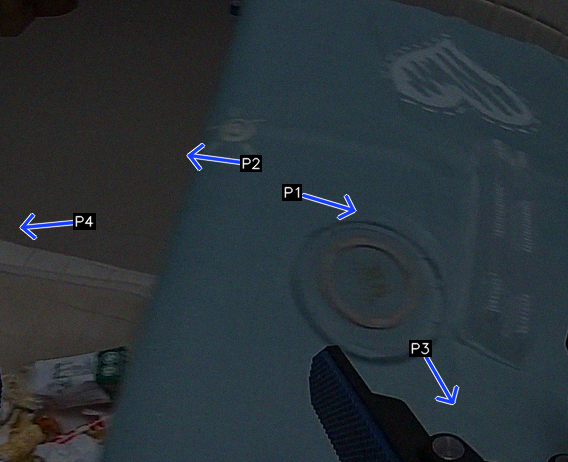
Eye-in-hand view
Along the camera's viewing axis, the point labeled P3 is 216 mm out.
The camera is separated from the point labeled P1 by 283 mm.
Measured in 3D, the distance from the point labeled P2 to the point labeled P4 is 546 mm.
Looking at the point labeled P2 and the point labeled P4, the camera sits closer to the point labeled P4.
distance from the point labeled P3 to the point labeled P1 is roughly 126 mm
